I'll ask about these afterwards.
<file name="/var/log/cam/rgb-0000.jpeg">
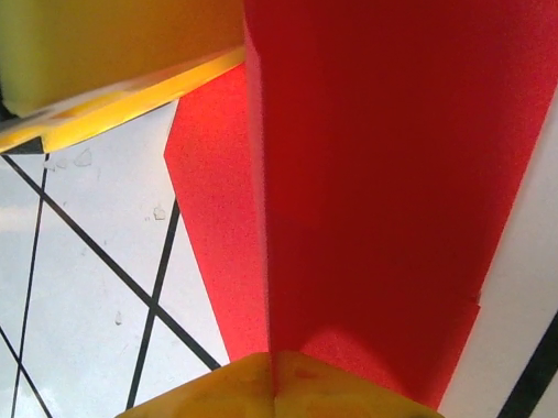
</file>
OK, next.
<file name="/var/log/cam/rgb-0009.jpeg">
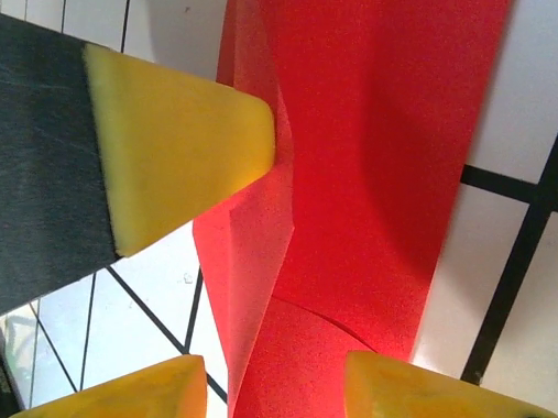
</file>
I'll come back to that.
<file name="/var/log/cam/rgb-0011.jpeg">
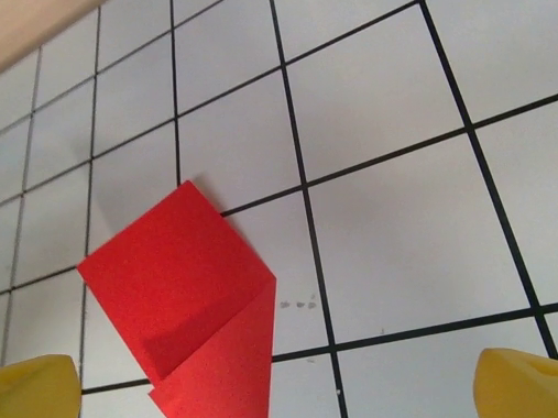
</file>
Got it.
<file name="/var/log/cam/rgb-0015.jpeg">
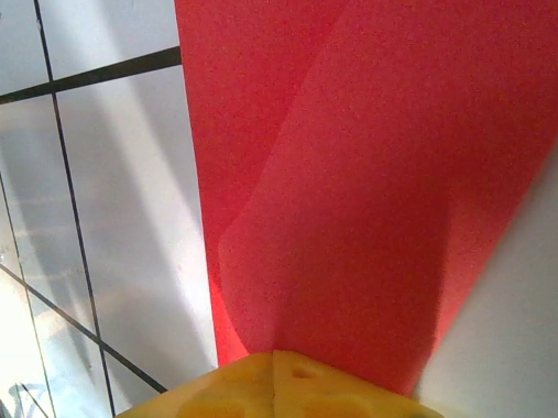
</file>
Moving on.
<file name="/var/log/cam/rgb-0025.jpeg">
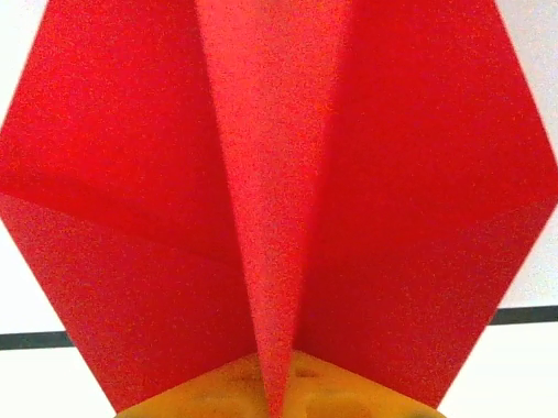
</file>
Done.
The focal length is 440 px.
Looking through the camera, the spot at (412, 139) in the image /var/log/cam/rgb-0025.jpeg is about six centimetres away.
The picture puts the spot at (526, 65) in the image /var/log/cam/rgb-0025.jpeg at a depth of nine centimetres.
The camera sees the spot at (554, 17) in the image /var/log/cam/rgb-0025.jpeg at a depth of nine centimetres.
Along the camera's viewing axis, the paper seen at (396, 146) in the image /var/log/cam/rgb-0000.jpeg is nine centimetres out.
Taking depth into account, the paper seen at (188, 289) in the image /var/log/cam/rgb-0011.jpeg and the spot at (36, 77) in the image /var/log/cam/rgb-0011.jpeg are thirty-seven centimetres apart.
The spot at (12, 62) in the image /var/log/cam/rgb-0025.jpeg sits eight centimetres from the camera.
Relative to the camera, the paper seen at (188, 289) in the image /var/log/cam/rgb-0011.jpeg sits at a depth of twenty-eight centimetres.
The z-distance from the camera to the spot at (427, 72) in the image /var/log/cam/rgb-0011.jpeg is twenty-six centimetres.
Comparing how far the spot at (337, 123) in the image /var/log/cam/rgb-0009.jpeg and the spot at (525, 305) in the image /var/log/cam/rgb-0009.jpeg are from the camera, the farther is the spot at (337, 123) in the image /var/log/cam/rgb-0009.jpeg.
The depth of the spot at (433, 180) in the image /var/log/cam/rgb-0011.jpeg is twenty-four centimetres.
